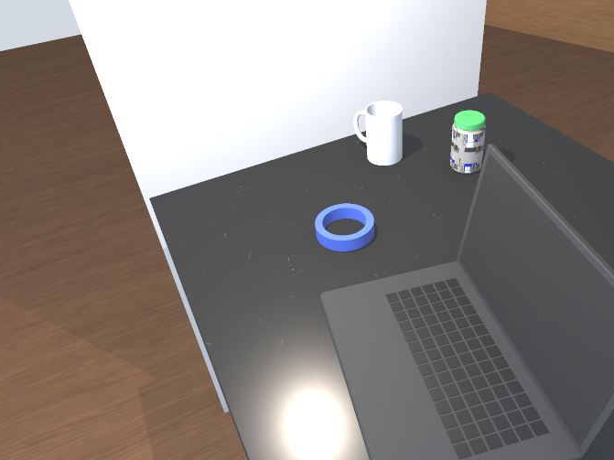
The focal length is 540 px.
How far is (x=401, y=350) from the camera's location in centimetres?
71.1

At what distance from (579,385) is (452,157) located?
0.556 meters

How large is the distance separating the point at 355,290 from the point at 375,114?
0.431m

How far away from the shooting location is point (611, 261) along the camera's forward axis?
806 mm

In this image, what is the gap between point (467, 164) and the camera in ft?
3.305

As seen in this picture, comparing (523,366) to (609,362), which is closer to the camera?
(609,362)

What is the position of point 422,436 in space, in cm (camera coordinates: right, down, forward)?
(13.3, 23.9, 61.4)

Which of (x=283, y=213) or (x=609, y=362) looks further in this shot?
(x=283, y=213)

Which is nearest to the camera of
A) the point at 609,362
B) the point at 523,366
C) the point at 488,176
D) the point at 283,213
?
the point at 609,362

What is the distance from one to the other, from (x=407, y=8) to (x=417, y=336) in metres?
0.748

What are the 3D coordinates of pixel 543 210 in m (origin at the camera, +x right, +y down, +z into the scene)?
(0.271, -0.022, 0.600)

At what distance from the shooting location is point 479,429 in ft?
2.007

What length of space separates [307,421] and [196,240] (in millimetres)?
418

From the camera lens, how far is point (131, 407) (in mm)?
1709

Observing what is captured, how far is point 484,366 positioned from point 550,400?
88mm

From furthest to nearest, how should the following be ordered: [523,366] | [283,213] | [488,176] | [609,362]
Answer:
1. [283,213]
2. [488,176]
3. [523,366]
4. [609,362]

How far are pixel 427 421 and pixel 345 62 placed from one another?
788mm

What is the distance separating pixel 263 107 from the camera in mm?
1136

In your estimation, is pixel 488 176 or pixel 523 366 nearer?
pixel 523 366

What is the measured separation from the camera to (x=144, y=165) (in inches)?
43.48

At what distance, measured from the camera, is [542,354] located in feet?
2.052

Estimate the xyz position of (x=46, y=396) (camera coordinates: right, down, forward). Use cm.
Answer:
(-82.8, 53.1, 178.2)

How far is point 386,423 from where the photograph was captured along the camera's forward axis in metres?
0.633
